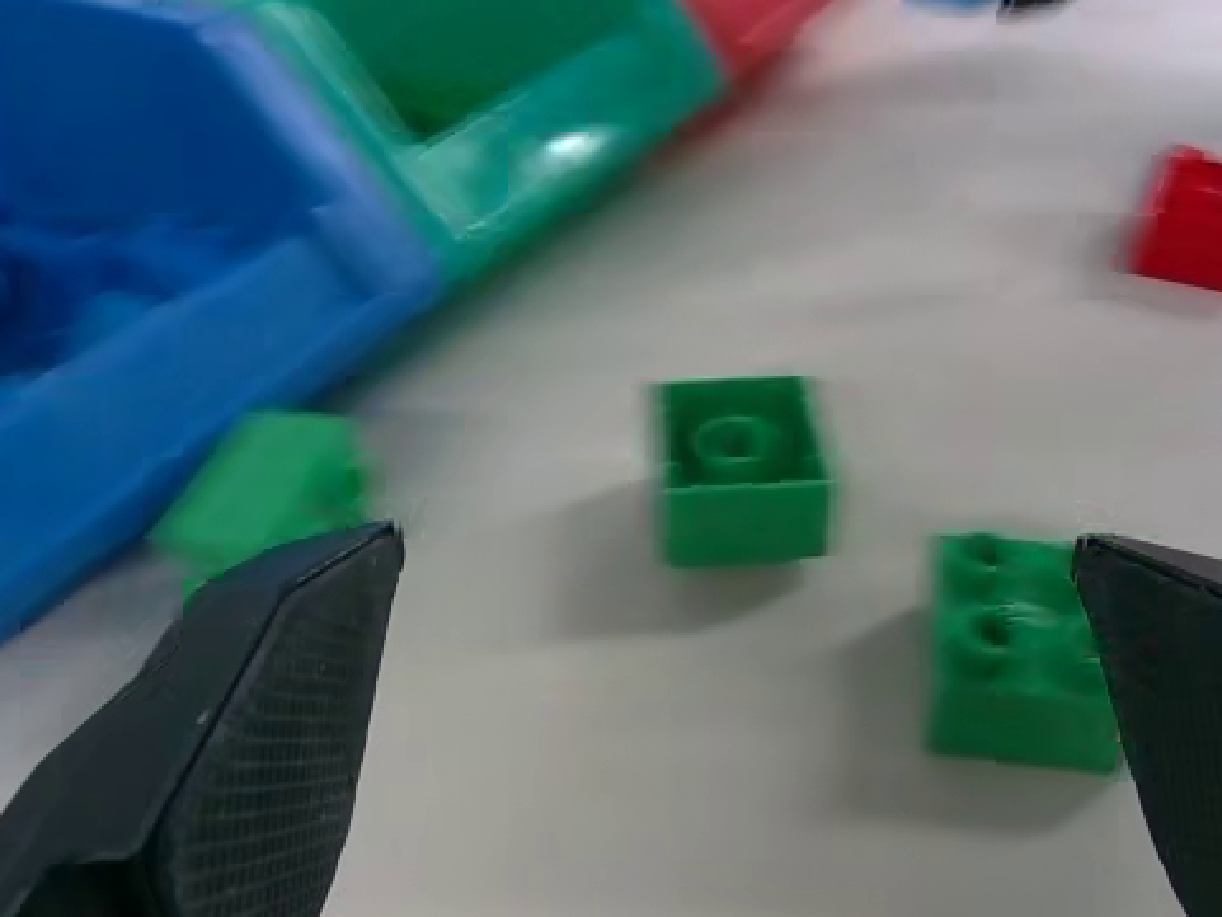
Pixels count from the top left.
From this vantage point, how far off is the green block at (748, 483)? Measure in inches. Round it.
That's 7 inches.

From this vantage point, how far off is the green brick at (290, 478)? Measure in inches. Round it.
That's 7 inches.

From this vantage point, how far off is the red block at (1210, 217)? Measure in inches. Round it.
That's 10 inches.

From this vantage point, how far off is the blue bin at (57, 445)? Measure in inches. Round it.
That's 6 inches.

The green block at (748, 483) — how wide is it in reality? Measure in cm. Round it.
Around 3 centimetres across.

